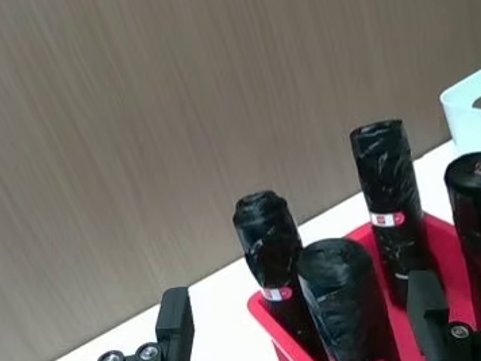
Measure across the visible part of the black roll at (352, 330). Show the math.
True span ≈ 3.9 cm
Edge pixels: (322, 340), (388, 319)
Span in pixels = sqrt((388 - 322)^2 + (340 - 319)^2) = 69 px
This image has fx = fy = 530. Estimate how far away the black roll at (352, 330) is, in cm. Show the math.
Distance from the camera = focal length * true span / span in pixels = 530 * 3.9 / 69 = 30.0 cm
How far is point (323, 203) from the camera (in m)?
0.650
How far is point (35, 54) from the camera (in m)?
0.477
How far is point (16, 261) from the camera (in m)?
0.498
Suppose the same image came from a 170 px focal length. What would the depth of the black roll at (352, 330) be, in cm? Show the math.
Distance from the camera = focal length * true span / span in pixels = 170 * 3.9 / 69 = 9.6 cm
